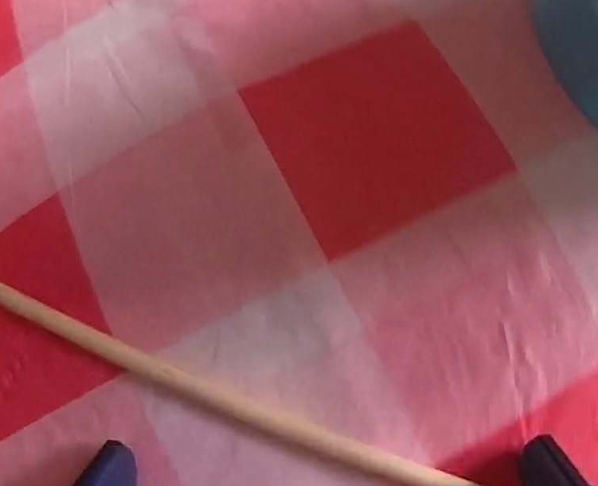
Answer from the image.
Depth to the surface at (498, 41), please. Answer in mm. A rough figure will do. 157 millimetres
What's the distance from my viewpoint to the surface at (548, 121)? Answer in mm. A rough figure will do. 149 millimetres
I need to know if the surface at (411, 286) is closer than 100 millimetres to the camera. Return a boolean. false
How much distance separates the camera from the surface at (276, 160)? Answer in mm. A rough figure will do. 153 millimetres
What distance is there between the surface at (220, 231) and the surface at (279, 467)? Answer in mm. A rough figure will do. 73 millimetres
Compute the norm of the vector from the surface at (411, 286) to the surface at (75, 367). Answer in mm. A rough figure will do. 109 millimetres
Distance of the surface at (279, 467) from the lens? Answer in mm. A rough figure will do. 132 millimetres
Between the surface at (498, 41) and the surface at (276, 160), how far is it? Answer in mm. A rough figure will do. 92 millimetres
